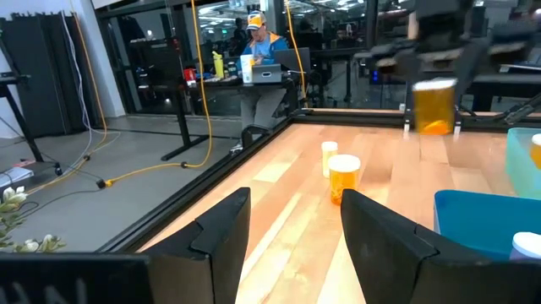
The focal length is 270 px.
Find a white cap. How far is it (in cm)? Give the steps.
Pixel: (344, 163)
Edge pixels: (328, 163), (360, 163)
Apparent span = 360 - 328 = 32 px
Actual span ≈ 4.4 cm
Distance from the camera = focal length × actual span / apparent span = 270 × 4.4 / 32 = 37.1 cm
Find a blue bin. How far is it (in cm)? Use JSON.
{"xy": [479, 219], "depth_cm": 29.3}
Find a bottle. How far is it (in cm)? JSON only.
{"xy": [218, 62], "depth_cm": 241.7}
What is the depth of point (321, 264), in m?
0.30
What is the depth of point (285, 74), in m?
2.22
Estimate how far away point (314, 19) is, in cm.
292.7
